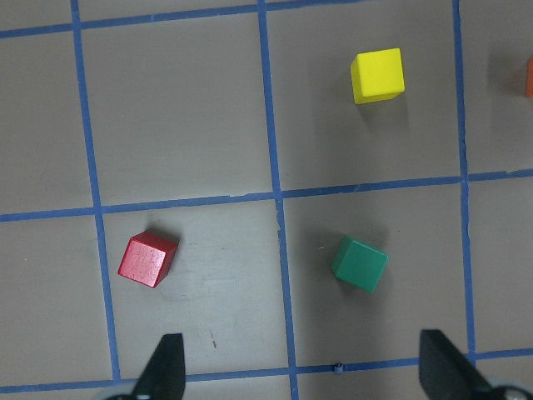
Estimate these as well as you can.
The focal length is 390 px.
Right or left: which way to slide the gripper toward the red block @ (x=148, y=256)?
Left, no doubt.

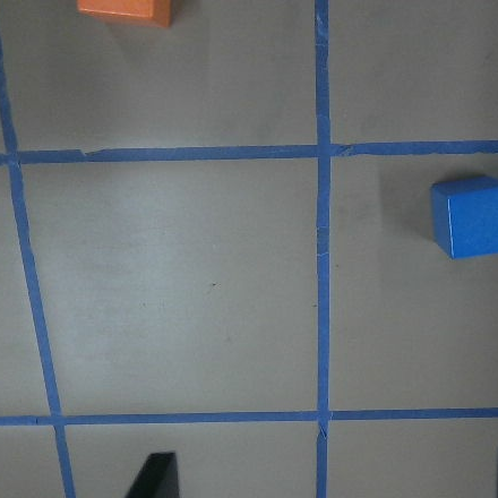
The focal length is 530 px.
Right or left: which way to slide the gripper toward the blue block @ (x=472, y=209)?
Right, no doubt.

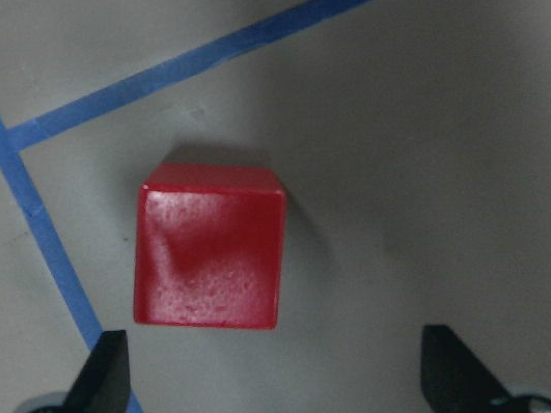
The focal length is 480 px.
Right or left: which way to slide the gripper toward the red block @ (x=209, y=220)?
Left, no doubt.

